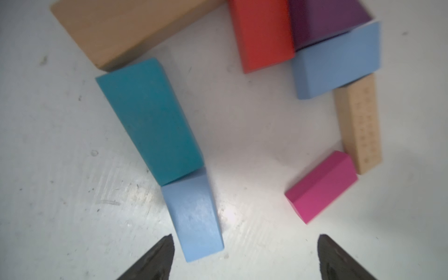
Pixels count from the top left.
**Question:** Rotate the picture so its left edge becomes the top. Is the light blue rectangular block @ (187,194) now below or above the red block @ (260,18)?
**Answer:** Above

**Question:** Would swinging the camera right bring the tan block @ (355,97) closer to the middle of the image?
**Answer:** Yes

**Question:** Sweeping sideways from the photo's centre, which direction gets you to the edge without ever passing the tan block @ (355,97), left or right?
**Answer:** Left

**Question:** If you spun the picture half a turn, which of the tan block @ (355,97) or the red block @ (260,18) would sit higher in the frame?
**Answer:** The tan block

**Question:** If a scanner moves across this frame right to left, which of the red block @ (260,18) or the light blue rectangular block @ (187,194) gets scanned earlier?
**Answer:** The red block

